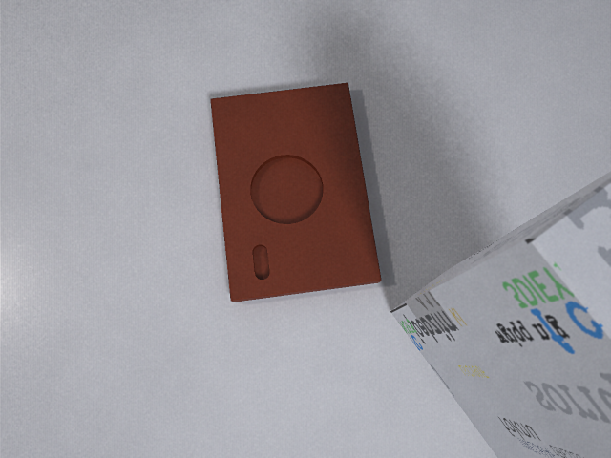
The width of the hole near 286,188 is 4 cm.
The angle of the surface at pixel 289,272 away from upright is 90°.
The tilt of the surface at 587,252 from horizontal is 0°.
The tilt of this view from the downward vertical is 14°.
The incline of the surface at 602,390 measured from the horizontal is 90°.
